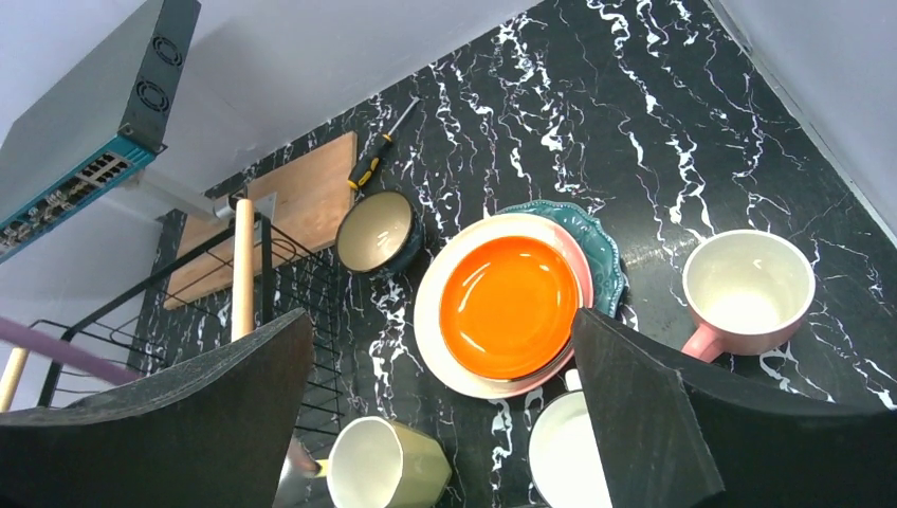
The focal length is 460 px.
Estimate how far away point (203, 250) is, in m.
0.614
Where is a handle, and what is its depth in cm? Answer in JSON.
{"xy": [701, 346], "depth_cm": 34.0}
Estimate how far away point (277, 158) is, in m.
0.921
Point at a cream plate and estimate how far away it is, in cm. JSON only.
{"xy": [512, 224], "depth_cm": 52.7}
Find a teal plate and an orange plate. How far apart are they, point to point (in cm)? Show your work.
Teal plate: at (581, 224), depth ≈ 50.6 cm
Orange plate: at (509, 304), depth ≈ 47.8 cm
Difference across the image ≈ 11.9 cm
Depth difference = 50.6 − 47.8 = 2.8 cm
Straight-line distance = √(difference across the image² + depth difference²) = √(11.9² + 2.8²) = 12.2 cm
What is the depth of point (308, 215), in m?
0.766
